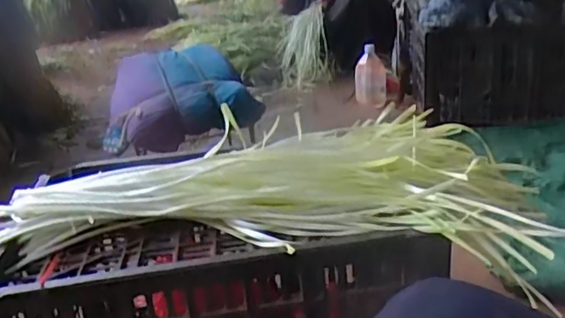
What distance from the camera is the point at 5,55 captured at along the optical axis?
5.953ft

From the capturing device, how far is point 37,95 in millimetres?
1935

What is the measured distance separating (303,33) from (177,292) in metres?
1.741

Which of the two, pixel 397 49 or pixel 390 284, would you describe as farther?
pixel 397 49

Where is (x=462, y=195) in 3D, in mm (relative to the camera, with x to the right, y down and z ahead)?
(201, 40, 643)

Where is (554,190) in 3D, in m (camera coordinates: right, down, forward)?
(0.568, 0.065, 1.204)

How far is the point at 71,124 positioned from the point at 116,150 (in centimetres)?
84.0

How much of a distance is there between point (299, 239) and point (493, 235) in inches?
8.12

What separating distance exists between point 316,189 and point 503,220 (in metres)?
0.205

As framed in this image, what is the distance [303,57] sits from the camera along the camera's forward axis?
225.9 cm

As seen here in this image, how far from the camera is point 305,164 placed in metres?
0.696

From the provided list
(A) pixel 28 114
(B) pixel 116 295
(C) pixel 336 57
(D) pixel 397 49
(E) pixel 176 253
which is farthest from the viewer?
(C) pixel 336 57

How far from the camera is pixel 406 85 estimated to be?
2.121m

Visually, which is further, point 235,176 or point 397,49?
point 397,49

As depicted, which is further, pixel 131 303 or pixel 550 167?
pixel 550 167

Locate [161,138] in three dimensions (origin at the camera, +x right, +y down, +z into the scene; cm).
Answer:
(-24.2, -4.2, 115.1)

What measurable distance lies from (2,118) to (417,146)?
58.81 inches

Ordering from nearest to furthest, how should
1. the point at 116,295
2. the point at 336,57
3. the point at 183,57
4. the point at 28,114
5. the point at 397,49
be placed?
the point at 116,295
the point at 183,57
the point at 28,114
the point at 397,49
the point at 336,57

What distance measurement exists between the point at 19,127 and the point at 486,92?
4.657 ft

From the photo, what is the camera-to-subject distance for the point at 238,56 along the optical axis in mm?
2525

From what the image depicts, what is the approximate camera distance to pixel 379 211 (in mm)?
645

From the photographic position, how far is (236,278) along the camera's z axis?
0.587 meters

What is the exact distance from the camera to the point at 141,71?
1.240 m
